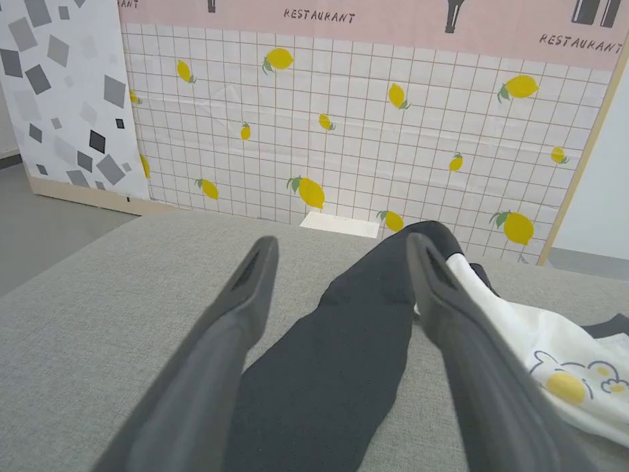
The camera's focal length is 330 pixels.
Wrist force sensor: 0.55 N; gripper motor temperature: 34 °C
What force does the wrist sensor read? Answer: 0.55 N
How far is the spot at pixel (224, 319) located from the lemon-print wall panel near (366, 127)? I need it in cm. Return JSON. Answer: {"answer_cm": 85.5}
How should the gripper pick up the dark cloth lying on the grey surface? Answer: Pinch a fold and lift gently
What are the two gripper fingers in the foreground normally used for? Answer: Grasping and holding objects
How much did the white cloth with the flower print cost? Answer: The photo doesn't show what the cloth cost, so I can't tell.
